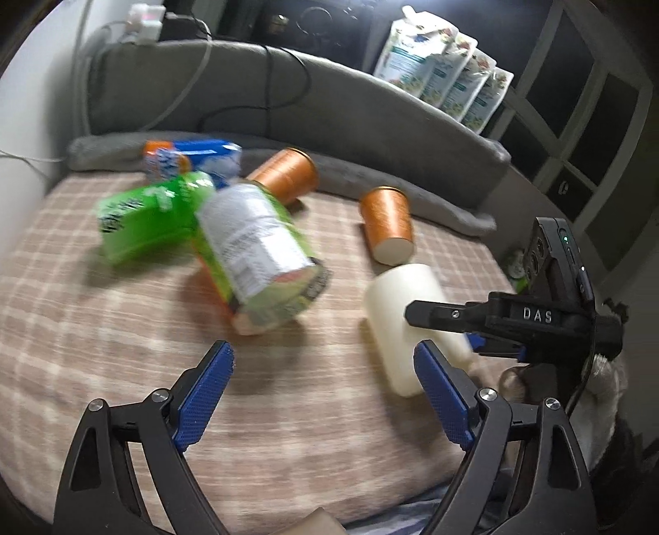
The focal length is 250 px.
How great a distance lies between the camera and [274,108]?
313 mm

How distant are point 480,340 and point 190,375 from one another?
0.239m

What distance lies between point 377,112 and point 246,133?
210 millimetres

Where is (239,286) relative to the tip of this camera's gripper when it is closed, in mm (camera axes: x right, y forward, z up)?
(-52, 19, 27)

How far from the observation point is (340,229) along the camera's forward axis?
1.115 ft

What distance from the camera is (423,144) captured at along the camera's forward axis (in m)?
0.390

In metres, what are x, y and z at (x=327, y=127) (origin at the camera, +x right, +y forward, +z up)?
(0.004, 0.353, 0.230)

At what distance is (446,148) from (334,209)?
0.259 m

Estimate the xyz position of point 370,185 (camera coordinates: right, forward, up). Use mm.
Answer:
(75, 396, 145)

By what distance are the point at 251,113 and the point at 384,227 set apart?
261mm

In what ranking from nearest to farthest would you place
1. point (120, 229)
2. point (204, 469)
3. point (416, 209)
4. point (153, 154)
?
point (204, 469), point (120, 229), point (153, 154), point (416, 209)

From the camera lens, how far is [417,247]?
381mm

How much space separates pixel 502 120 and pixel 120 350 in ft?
5.872

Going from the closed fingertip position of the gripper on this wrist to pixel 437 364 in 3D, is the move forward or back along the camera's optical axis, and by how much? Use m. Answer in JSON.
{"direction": "back", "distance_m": 0.038}

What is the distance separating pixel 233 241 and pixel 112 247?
0.388 ft

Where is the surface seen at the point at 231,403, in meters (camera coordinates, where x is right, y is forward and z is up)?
(-0.066, 0.153, -0.092)

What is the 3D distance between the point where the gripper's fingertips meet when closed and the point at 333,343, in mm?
91

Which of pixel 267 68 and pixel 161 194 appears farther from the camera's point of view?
pixel 267 68

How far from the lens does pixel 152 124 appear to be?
0.932ft

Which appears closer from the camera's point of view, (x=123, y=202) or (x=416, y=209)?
(x=123, y=202)

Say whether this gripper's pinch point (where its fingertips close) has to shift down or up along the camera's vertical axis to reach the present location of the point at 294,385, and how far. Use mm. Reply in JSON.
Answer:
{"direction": "down", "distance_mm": 51}

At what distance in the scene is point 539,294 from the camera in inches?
6.47

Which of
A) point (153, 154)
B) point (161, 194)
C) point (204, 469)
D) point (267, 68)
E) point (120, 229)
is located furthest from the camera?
point (267, 68)

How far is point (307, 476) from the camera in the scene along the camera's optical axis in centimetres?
13.2

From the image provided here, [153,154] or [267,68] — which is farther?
[267,68]

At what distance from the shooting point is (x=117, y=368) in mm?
130

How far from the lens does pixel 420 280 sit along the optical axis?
0.200m
